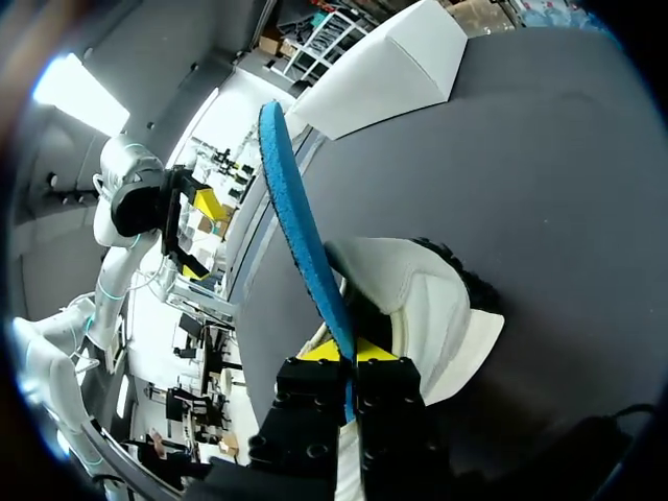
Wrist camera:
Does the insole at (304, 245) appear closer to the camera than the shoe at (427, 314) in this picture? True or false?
True

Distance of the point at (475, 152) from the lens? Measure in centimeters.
Around 19.0 centimeters

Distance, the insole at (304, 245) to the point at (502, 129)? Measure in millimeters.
Around 245 millimeters

